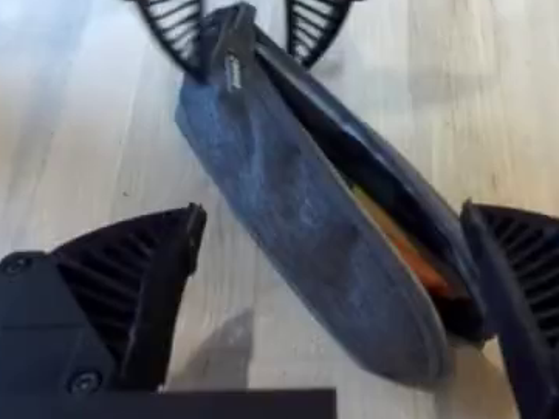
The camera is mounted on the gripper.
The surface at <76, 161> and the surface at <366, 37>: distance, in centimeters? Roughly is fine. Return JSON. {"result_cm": 21}
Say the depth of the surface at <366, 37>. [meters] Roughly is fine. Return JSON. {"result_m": 0.40}
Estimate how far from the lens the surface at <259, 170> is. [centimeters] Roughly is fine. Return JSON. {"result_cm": 29}
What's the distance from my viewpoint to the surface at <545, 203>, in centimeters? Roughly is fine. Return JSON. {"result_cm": 35}
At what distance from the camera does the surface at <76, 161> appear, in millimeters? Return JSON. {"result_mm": 368}
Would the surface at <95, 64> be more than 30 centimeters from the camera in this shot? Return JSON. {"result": true}
